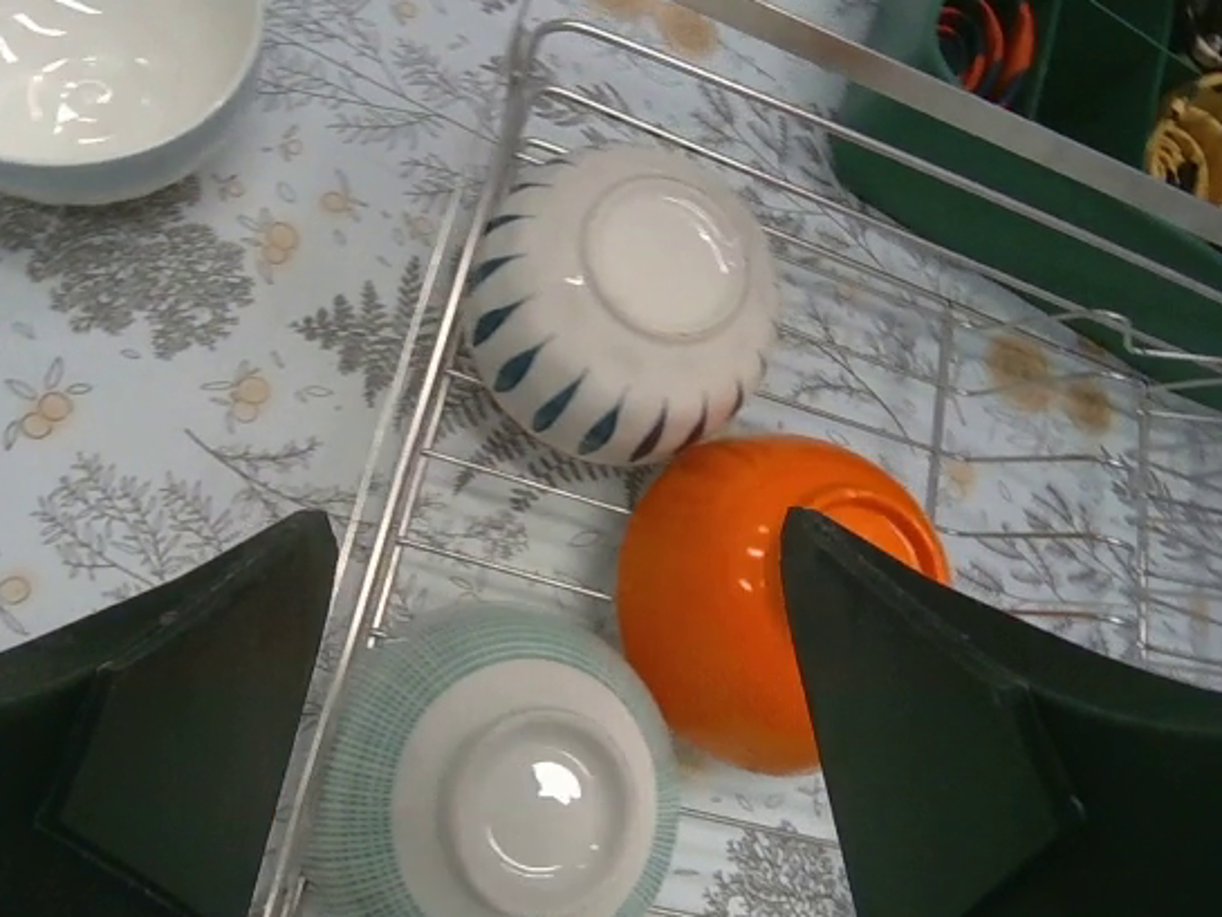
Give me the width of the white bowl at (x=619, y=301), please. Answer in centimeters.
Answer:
9.8 cm
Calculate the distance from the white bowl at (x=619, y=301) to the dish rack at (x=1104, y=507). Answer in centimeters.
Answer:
28.1 cm
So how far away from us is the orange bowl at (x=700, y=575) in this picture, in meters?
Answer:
0.264 m
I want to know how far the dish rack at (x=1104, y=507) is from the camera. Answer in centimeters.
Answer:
40.1 cm
